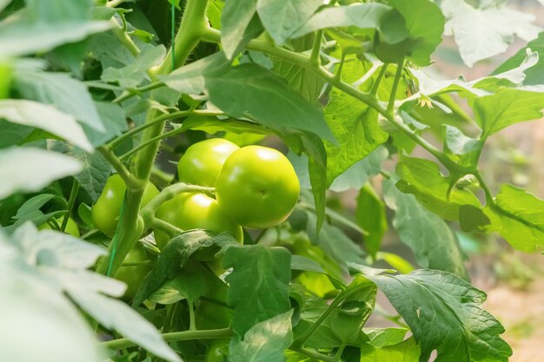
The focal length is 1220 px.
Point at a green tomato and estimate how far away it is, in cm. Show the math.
Position in the image: (195, 216)
Edges: (156, 212), (241, 227)
Apparent size = sqrt((241 - 156)^2 + (227 - 212)^2) = 86 px
True size ≈ 6.9 cm
Depth = focal length * true size / apparent size = 1220 * 6.9 / 86 = 97.9 cm
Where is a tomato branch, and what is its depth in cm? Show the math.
Position in the image: (175, 337)
Edges: (102, 344), (232, 332)
Apparent size = sqrt((232 - 102)^2 + (344 - 332)^2) = 131 px
True size ≈ 9.9 cm
Depth = focal length * true size / apparent size = 1220 * 9.9 / 131 = 92.2 cm
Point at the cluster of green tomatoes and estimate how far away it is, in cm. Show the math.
Position in the image: (230, 207)
Edges: (100, 230), (293, 169)
Apparent size = sqrt((293 - 100)^2 + (230 - 169)^2) = 202 px
True size ≈ 16.1 cm
Depth = focal length * true size / apparent size = 1220 * 16.1 / 202 = 97.2 cm
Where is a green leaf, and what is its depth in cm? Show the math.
Position in the image: (350, 126)
Edges: (329, 185), (354, 58)
Apparent size = sqrt((354 - 329)^2 + (185 - 58)^2) = 129 px
True size ≈ 10.5 cm
Depth = focal length * true size / apparent size = 1220 * 10.5 / 129 = 99.3 cm
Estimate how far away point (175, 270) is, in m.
0.957
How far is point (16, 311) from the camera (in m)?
0.550
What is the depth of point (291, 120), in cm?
79.8
